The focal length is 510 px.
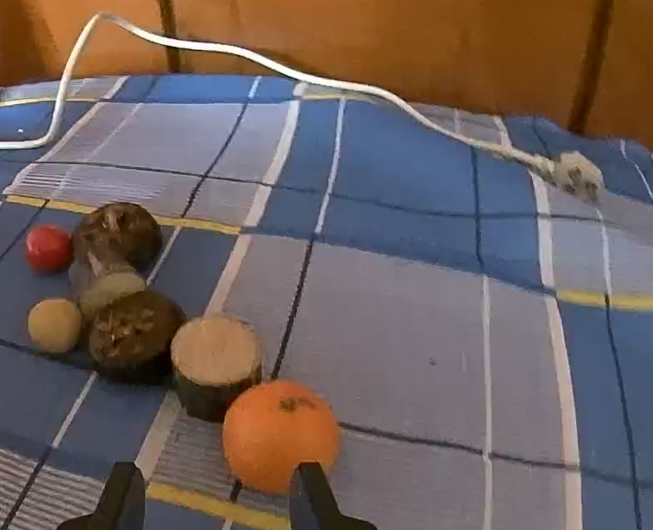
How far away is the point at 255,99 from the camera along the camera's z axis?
396 mm

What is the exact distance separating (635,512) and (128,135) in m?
0.394

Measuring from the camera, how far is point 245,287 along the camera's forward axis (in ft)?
0.820

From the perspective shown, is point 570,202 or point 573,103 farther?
point 573,103

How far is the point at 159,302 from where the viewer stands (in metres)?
0.209

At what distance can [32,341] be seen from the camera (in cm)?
19.8

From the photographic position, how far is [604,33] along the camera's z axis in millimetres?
375

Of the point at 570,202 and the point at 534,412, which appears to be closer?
the point at 534,412

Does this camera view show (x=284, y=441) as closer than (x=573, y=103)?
Yes

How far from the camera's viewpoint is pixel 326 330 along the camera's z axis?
0.768 ft

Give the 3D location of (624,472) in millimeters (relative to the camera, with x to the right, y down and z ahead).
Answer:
(137, 83, 187)

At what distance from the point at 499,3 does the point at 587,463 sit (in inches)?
14.21

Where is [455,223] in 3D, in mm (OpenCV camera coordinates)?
(78, -26, 302)

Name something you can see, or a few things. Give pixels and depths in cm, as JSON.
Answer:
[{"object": "red fruit", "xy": [48, 246], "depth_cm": 23.8}, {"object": "beige ball", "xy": [55, 325], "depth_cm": 19.7}, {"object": "cut wood-like stub", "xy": [218, 363], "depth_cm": 18.4}]

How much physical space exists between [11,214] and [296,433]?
0.243m

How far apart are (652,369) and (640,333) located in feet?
0.072

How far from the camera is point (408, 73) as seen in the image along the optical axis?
17.24 inches

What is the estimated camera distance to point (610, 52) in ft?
1.264
